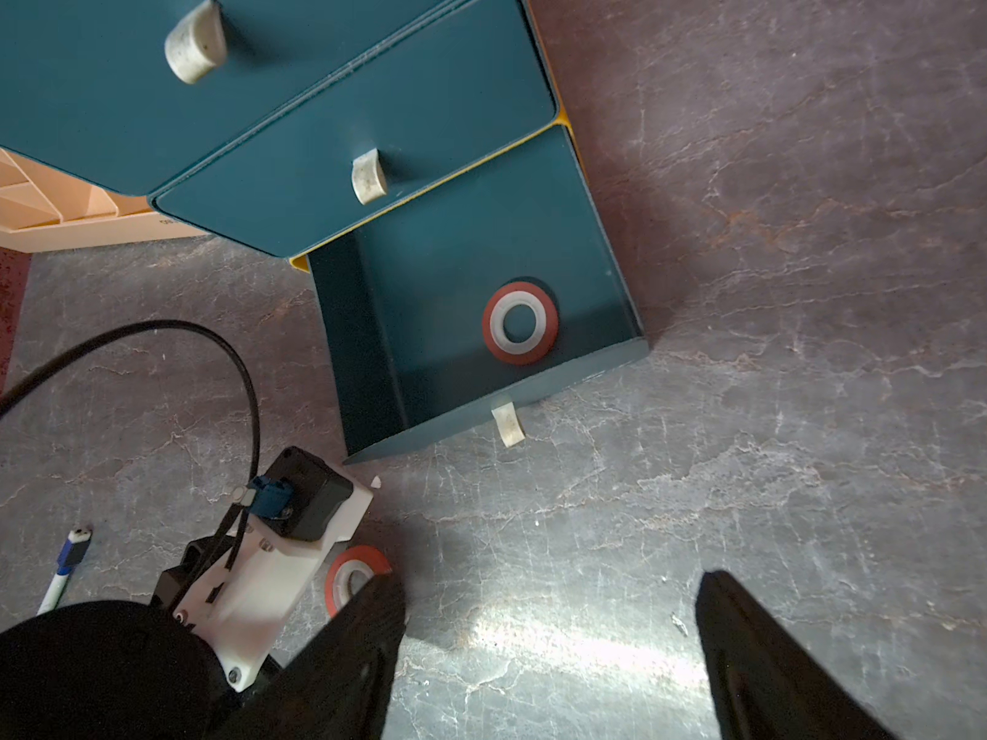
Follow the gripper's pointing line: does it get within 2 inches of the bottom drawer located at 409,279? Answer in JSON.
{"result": false}
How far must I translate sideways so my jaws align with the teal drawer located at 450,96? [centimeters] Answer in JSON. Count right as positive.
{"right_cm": -4.3}
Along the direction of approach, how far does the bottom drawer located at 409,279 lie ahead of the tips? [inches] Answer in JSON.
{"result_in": 9.7}
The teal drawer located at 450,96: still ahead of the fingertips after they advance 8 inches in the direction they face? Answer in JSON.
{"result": false}
